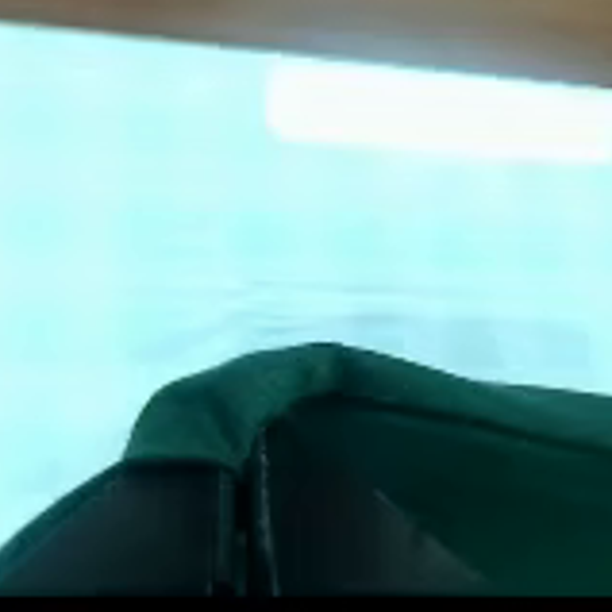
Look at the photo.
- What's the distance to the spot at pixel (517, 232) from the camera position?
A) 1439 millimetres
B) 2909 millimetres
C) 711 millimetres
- C) 711 millimetres
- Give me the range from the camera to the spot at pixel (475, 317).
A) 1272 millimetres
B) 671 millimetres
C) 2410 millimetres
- B) 671 millimetres
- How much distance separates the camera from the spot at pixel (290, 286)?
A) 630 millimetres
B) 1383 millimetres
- A) 630 millimetres
